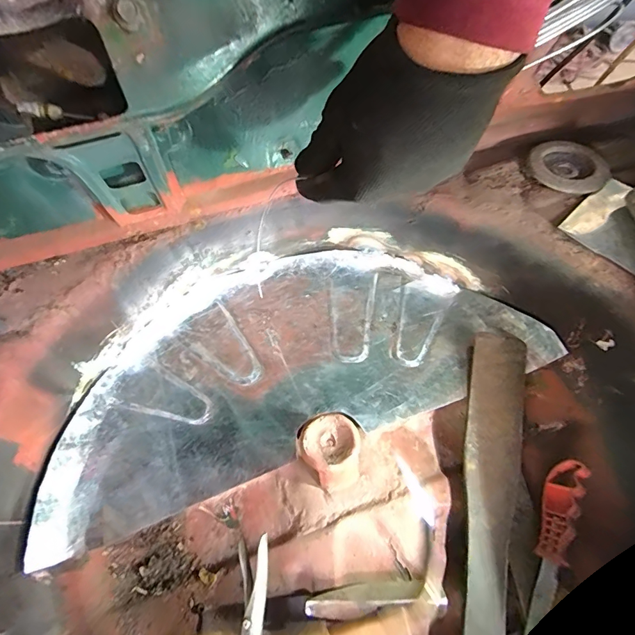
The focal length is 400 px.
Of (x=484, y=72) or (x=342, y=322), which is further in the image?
(x=342, y=322)

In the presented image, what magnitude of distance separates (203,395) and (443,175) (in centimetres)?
34.8

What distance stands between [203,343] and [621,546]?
0.484 metres

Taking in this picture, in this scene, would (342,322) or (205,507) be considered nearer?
(205,507)

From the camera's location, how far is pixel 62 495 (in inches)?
15.46

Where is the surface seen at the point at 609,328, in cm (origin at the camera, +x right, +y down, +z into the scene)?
(29.1, 1.1, 40.3)

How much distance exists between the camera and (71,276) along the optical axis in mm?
417

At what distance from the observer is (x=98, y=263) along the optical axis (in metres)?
0.424

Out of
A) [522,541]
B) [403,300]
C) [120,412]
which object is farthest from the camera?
[403,300]

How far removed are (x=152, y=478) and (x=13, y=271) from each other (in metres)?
0.259

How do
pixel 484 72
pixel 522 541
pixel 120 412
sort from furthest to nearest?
pixel 120 412, pixel 522 541, pixel 484 72

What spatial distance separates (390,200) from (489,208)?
110mm

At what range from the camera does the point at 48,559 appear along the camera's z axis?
36.1cm

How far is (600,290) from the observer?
1.305 ft

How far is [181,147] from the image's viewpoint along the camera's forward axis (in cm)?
35.3

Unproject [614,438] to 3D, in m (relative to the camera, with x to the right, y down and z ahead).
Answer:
(0.306, 0.124, 0.417)

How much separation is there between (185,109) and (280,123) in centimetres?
14.6

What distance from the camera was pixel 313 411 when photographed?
0.443 m

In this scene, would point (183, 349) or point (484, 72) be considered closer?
point (484, 72)

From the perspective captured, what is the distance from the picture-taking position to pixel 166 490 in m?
0.407

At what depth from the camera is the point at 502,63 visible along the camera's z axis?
0.194m

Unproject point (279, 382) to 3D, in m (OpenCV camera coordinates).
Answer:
(-0.044, 0.076, 0.473)

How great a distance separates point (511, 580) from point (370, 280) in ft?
1.162
